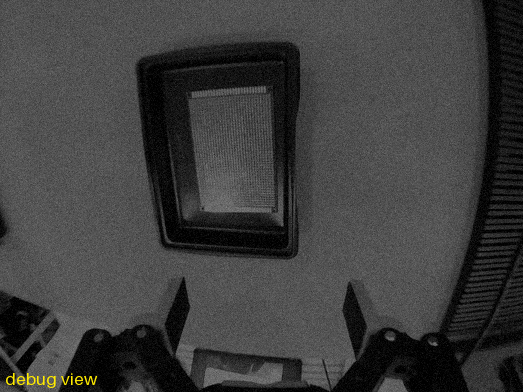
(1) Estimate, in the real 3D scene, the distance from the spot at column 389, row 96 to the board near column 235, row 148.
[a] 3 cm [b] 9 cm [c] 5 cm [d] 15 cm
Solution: [d] 15 cm
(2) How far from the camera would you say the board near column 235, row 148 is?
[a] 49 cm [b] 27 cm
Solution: [b] 27 cm
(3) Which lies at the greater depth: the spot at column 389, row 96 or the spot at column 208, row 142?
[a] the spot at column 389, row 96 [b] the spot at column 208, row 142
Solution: [b] the spot at column 208, row 142
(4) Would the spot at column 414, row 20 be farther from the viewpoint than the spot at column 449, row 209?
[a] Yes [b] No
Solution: [b] No
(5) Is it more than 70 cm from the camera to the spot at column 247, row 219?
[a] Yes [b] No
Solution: [b] No
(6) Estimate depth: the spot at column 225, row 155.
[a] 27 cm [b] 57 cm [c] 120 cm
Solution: [a] 27 cm
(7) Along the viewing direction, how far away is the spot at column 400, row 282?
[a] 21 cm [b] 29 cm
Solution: [b] 29 cm
